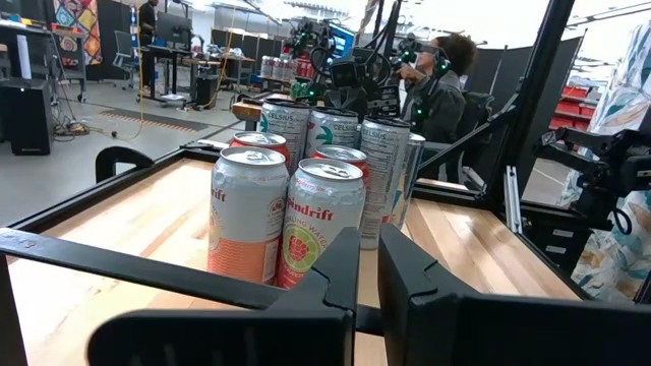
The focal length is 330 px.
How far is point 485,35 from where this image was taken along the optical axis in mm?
4494

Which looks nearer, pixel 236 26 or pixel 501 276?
pixel 501 276

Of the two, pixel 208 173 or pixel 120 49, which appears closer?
pixel 208 173

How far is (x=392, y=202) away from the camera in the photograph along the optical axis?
1.308 feet

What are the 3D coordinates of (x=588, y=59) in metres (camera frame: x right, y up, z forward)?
(3.446, 1.669, 4.304)

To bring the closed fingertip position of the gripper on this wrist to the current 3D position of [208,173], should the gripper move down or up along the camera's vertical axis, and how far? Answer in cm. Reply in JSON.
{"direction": "up", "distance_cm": 4.5}

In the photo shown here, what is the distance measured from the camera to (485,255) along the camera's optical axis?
0.539 m

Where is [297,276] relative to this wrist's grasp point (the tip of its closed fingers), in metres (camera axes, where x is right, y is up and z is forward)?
(-0.036, -0.060, 0.178)

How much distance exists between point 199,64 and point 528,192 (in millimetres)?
5067

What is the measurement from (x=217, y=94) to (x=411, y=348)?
6.421 metres

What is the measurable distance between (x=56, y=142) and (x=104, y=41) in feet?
9.088

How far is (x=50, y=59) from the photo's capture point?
13.263 ft

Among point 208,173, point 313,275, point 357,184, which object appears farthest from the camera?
point 208,173

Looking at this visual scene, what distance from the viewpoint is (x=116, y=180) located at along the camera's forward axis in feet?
1.820

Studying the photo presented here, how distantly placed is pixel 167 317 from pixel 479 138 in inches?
31.25

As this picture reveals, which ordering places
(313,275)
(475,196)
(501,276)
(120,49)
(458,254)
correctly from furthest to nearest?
(120,49) > (475,196) > (458,254) > (501,276) > (313,275)

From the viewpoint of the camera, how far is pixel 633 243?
78.56 inches

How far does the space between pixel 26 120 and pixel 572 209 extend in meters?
3.994

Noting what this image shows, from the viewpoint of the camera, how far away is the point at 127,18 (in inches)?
206.98

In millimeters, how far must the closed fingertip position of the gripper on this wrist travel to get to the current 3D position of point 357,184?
161

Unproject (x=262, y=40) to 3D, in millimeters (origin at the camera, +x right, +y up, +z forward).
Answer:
(-1020, 2300, 5183)

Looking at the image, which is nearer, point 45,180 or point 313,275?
point 313,275

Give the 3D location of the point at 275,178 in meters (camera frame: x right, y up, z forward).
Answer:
(-0.042, 0.006, 0.263)

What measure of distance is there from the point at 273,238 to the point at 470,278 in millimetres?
323

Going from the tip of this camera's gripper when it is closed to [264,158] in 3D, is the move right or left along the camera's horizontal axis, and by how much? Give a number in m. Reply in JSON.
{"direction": "left", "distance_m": 0.063}

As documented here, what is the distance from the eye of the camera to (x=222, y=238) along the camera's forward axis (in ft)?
0.900

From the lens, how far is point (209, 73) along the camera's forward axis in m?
5.577
